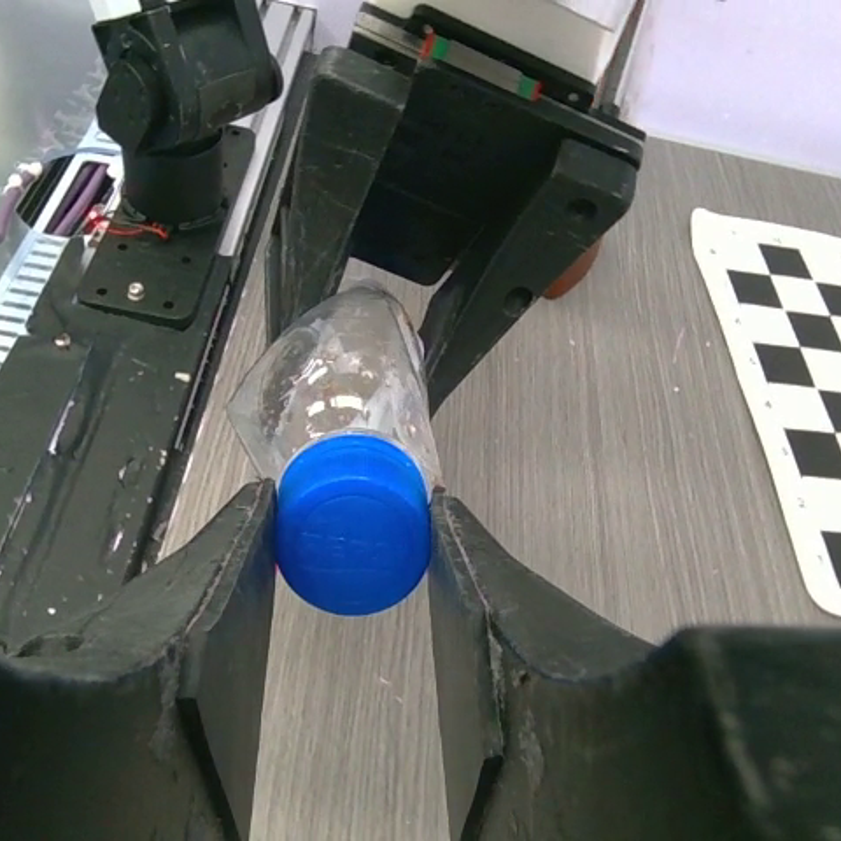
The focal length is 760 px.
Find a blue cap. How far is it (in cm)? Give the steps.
Pixel: (354, 500)
Edges: (353, 435), (353, 615)
Size in the image = 615 - 435 = 180 px
Physical size ≈ 3.3 cm
Distance from the camera = focal length * physical size / size in the image = 760 * 3.3 / 180 = 13.9 cm
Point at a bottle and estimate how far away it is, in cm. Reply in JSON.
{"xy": [328, 407], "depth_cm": 16.6}
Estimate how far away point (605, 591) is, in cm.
39.7
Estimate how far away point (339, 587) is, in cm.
13.9
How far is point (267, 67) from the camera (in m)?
0.420
